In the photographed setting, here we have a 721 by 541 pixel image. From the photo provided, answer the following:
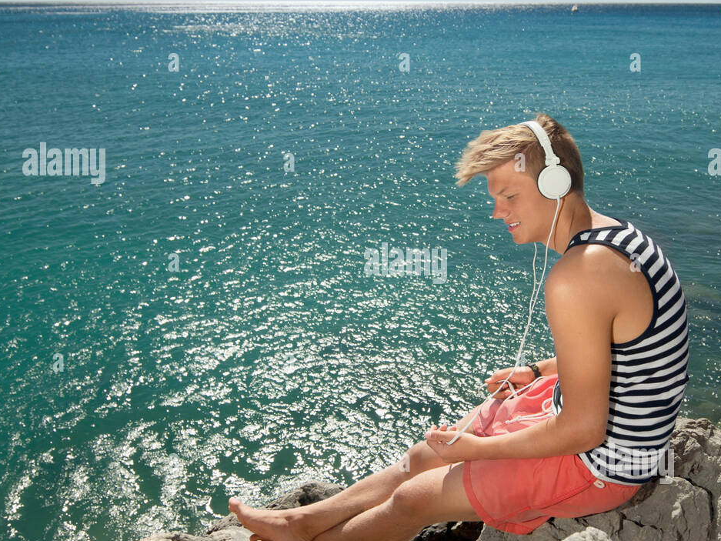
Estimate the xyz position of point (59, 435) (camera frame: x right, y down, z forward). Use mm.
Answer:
(-4551, 2521, 9809)

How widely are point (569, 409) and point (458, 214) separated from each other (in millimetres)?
15248

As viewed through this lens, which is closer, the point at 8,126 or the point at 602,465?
the point at 602,465

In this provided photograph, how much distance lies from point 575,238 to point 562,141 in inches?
22.0

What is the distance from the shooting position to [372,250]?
622 inches

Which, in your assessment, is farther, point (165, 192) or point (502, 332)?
point (165, 192)

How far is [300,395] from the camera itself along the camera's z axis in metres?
10.5

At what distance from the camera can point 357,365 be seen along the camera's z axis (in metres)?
11.2

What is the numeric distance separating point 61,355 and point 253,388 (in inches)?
143

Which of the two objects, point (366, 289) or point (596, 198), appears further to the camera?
point (596, 198)

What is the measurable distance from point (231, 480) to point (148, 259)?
25.6ft

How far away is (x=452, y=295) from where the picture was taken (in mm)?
13342

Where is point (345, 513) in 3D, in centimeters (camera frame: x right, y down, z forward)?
(-9, 155, 396)

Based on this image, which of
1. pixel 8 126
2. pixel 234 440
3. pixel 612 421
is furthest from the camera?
pixel 8 126

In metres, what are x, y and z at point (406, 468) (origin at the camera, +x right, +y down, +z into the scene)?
(0.29, 1.25, 3.91)

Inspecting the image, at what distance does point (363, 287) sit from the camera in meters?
13.8

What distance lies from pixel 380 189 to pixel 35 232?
9.69 m

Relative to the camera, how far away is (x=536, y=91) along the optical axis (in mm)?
37876

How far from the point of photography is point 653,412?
3162 mm

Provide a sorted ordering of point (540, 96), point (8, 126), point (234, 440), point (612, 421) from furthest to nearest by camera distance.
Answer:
1. point (540, 96)
2. point (8, 126)
3. point (234, 440)
4. point (612, 421)

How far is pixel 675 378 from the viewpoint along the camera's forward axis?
312 centimetres

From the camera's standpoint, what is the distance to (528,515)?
3520 millimetres

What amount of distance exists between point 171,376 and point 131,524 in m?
3.03
